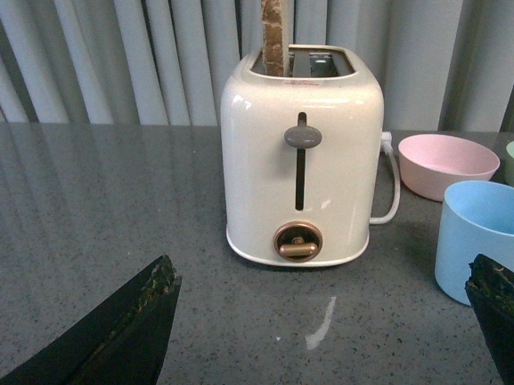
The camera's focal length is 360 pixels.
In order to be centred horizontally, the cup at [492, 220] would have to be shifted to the left.
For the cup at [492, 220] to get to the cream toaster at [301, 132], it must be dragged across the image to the left.
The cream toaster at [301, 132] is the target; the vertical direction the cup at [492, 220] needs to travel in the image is up.
